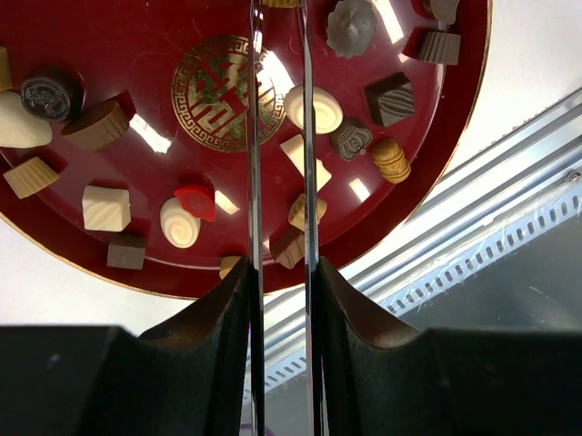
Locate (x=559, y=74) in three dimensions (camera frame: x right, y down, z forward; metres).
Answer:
(0.192, -0.104, 0.253)

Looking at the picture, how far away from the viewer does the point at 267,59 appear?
0.675 feet

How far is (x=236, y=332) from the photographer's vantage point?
0.272ft

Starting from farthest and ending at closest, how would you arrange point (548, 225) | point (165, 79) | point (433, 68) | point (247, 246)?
1. point (548, 225)
2. point (247, 246)
3. point (433, 68)
4. point (165, 79)

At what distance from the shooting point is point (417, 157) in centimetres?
26.1

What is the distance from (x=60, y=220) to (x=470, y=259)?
1.145 ft

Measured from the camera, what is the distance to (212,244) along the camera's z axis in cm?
27.6

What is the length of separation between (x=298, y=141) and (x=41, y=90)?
0.142m

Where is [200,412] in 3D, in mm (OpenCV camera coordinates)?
(-16, 33, 61)

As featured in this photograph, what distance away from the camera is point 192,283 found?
278 millimetres

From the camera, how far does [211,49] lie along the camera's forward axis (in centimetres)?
19.8

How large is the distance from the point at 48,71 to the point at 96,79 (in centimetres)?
2.2

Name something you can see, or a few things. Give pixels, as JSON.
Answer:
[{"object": "chocolates", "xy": [315, 110]}]

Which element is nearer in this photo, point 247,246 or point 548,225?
point 247,246

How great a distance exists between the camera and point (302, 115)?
216mm

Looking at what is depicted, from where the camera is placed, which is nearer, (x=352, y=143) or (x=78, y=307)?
(x=352, y=143)

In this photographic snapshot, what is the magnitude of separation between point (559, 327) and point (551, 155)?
292mm

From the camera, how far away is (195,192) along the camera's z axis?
0.764 feet
